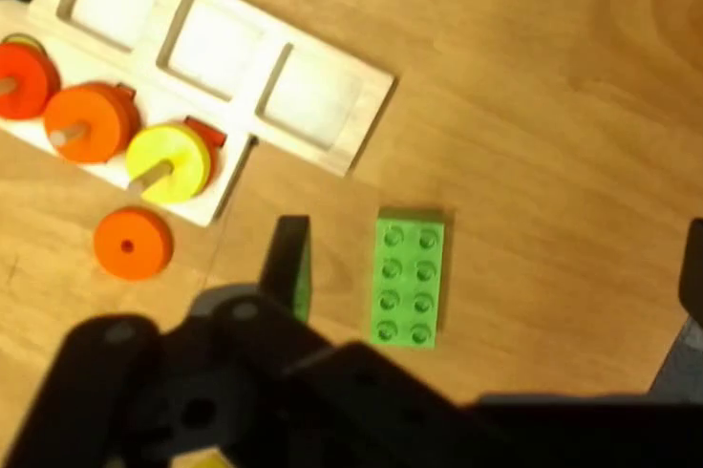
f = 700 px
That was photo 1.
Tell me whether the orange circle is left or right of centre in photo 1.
left
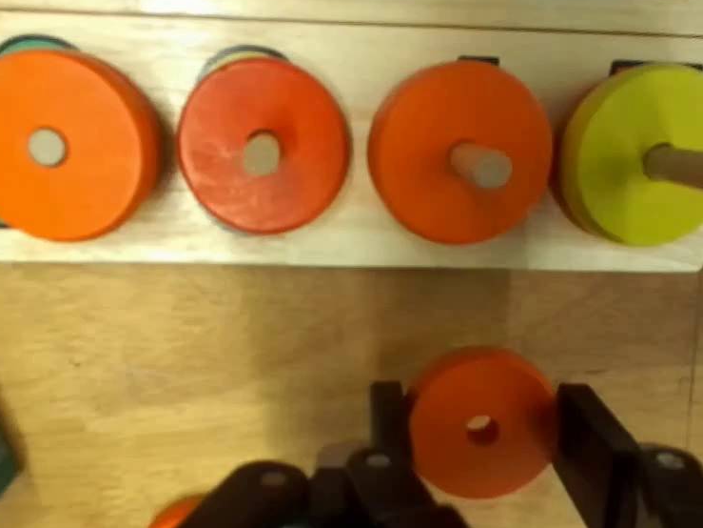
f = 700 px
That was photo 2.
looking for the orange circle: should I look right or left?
left
